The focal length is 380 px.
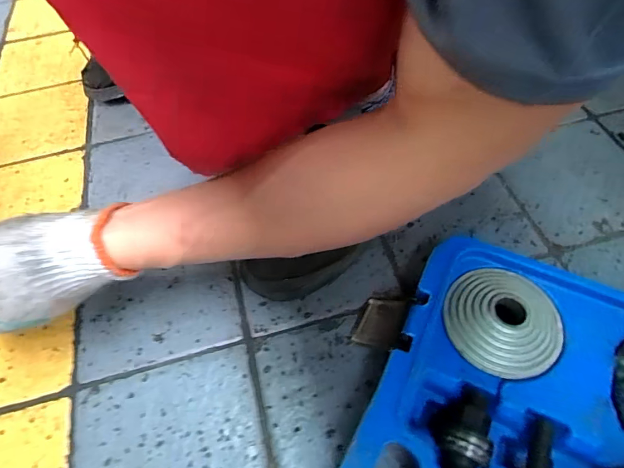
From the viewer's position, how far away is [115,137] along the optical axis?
0.511 metres

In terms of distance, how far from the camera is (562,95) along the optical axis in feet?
0.527

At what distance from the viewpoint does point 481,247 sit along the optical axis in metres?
0.341

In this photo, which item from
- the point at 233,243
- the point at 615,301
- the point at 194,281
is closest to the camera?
the point at 233,243

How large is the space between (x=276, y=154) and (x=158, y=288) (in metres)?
0.214

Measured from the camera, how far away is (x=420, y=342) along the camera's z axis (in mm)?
289

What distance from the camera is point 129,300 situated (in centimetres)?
37.9

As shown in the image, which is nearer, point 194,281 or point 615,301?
point 615,301

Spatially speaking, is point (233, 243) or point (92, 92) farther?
point (92, 92)

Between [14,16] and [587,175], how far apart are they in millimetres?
952

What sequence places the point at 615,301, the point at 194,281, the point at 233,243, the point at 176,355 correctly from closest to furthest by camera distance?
the point at 233,243, the point at 615,301, the point at 176,355, the point at 194,281

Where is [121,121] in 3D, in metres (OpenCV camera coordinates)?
(-0.261, -0.155, 0.527)

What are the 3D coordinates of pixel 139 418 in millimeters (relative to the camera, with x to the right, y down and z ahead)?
(-145, 155, 322)

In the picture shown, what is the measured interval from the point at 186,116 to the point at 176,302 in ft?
0.704

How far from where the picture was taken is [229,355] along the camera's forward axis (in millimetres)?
345

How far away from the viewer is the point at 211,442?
309 mm

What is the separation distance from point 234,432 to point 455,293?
0.696 ft

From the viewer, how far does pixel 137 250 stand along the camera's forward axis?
0.849 ft

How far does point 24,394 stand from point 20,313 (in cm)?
12.3

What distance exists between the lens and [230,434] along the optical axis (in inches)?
12.21

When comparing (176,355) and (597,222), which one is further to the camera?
(597,222)

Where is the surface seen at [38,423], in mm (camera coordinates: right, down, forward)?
(-231, 160, 324)

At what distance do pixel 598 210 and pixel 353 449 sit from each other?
1.211ft
